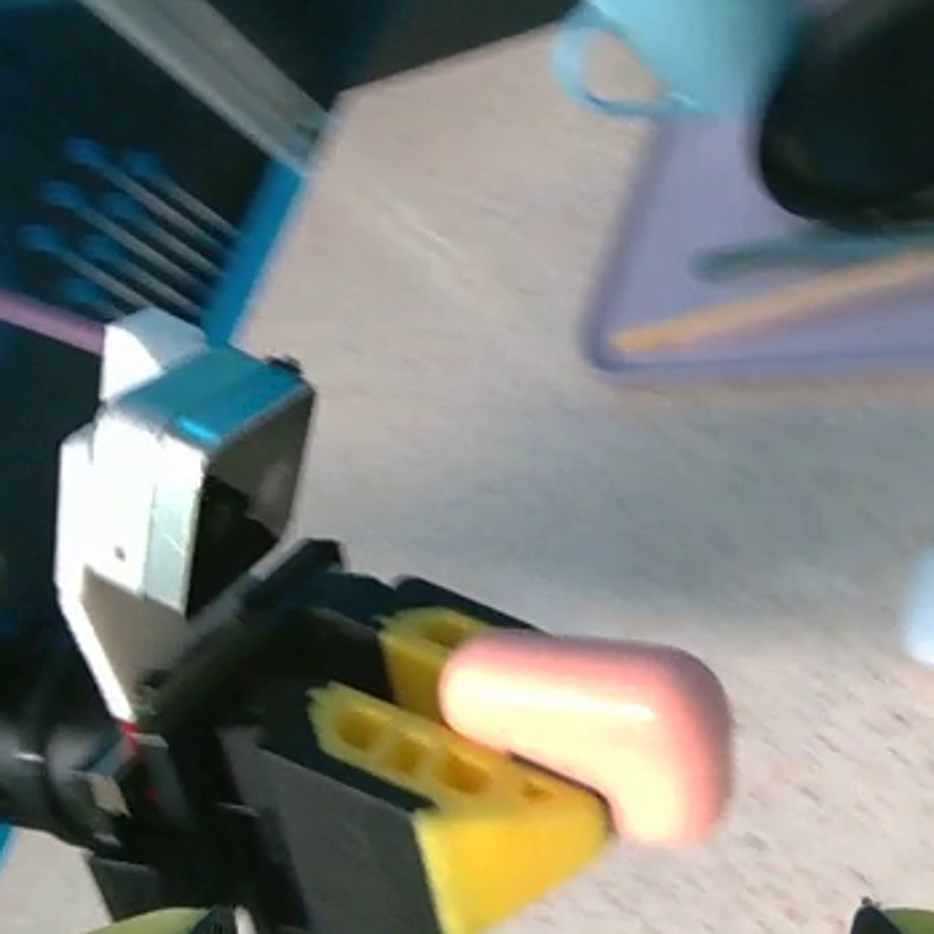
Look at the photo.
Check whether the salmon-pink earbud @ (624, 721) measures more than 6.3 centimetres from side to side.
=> No
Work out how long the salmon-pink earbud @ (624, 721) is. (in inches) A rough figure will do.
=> Roughly 2 inches.
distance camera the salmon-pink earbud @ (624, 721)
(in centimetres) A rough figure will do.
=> 19 centimetres, roughly.
